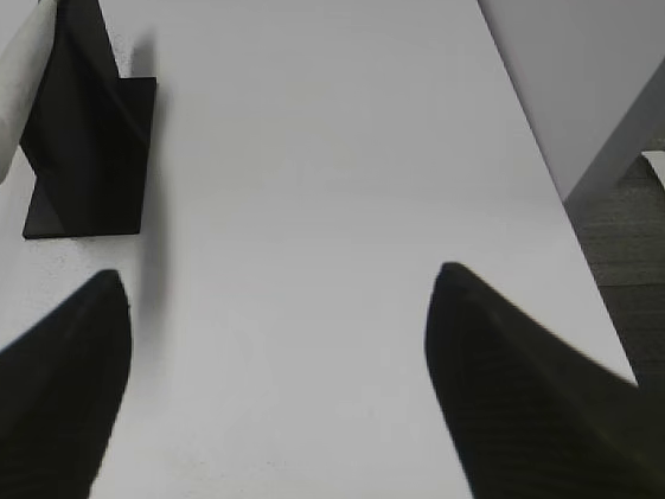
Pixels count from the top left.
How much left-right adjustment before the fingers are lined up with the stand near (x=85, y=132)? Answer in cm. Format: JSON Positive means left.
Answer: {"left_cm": 12.4}
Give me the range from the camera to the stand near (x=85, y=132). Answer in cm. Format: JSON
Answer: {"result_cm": 38.2}
